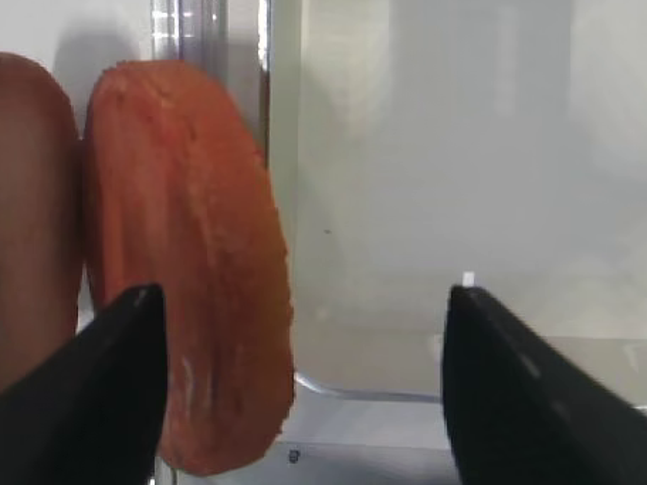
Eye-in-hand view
I need to know whether the bun halves @ (x=70, y=255) is less than 2 in from the hand's fingertips. no
